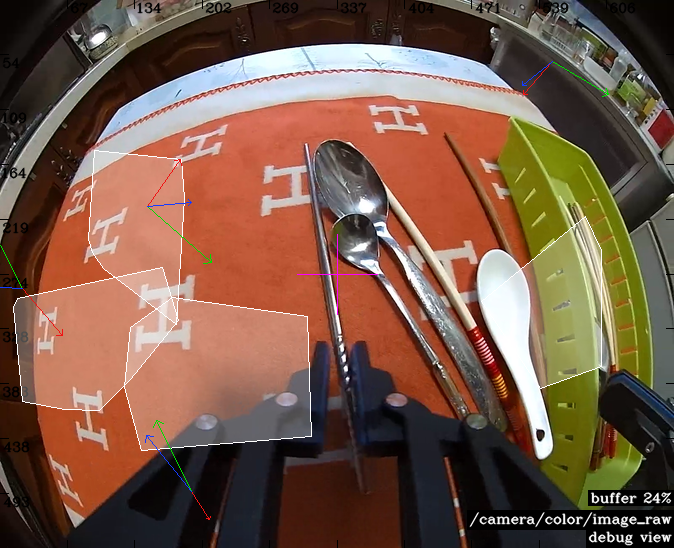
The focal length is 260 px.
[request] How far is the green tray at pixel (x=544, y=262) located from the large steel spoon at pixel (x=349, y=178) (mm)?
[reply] 137
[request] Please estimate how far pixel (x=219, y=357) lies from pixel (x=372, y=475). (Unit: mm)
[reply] 101
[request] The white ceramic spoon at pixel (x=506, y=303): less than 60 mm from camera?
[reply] nope
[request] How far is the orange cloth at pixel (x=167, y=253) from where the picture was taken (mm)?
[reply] 144
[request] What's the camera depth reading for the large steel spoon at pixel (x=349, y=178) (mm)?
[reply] 139
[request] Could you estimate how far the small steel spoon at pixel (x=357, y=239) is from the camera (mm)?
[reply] 138
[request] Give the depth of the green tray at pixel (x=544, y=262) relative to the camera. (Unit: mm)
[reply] 129
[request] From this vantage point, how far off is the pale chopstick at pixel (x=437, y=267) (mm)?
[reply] 137
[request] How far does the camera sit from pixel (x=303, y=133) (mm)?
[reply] 177
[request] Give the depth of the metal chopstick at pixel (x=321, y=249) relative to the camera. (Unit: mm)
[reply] 142
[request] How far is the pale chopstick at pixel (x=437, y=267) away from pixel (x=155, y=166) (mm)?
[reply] 242
